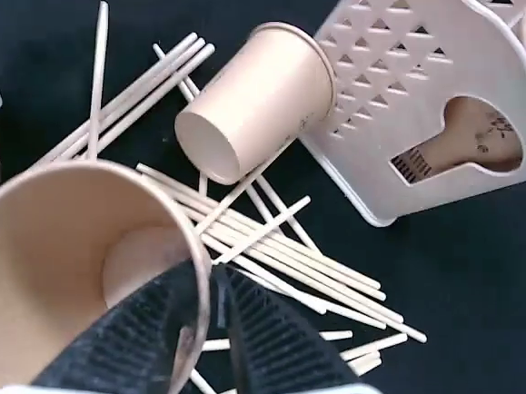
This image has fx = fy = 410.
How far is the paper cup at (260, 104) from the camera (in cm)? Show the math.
Real span ≈ 10.1 cm
Opposite edges: (201, 170), (316, 43)
Apparent span = √((316 − 201)² + (170 − 43)²) = 171 px
Depth = focal length × real span / apparent span = 410 × 10.1 / 171 = 24.2 cm
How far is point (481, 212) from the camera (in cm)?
34.8
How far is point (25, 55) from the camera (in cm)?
26.1
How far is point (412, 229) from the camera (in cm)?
32.2
